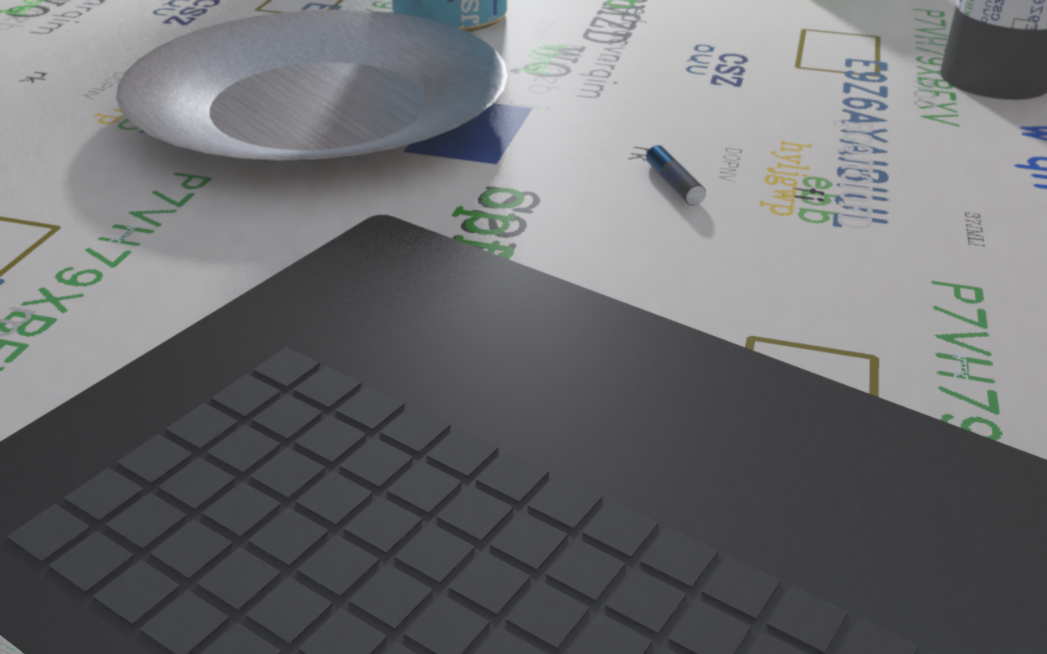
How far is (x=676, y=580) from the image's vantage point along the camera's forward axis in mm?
296

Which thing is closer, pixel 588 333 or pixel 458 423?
pixel 458 423

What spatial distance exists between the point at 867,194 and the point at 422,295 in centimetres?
22.6

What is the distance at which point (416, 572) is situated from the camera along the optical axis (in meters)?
0.298

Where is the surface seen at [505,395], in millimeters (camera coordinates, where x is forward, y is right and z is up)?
(362, -6, -23)

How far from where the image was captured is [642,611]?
0.287m

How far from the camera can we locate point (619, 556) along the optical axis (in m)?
0.304

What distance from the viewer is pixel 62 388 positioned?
38.2 cm

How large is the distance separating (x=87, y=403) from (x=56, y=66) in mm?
343

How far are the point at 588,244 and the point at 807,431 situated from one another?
0.151 m

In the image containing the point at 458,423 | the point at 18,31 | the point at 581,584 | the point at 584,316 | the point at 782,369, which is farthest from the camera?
the point at 18,31

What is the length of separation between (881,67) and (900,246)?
209mm

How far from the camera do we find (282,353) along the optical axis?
14.89 inches

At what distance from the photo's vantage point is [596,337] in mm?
390

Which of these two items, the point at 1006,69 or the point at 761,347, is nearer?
the point at 761,347

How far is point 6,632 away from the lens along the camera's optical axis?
0.280 m

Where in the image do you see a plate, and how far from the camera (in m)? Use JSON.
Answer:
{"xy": [311, 84], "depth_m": 0.595}

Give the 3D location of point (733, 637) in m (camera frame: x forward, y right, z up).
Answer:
(0.280, 0.054, -0.080)
